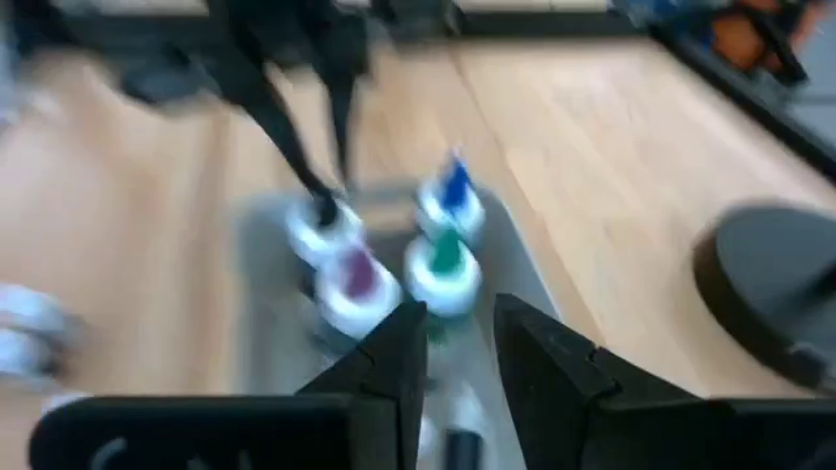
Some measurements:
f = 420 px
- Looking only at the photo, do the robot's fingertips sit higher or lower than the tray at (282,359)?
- In the photo, the robot's fingertips appear higher than the tray at (282,359).
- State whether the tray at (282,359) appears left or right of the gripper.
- Relative to the end effector, the tray at (282,359) falls on the left.
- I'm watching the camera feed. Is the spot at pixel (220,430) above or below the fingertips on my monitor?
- The spot at pixel (220,430) appears below the fingertips in the image.
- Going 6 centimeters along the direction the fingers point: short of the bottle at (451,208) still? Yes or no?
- Yes.
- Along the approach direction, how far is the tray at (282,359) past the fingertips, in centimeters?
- The approach depth from the fingertips to the tray at (282,359) is about 10.0 centimeters.
